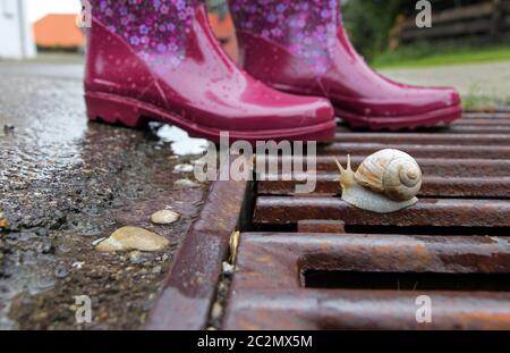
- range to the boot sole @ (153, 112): 69.2 centimeters.
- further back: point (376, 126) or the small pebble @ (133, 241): Point (376, 126).
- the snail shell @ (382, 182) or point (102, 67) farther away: Point (102, 67).
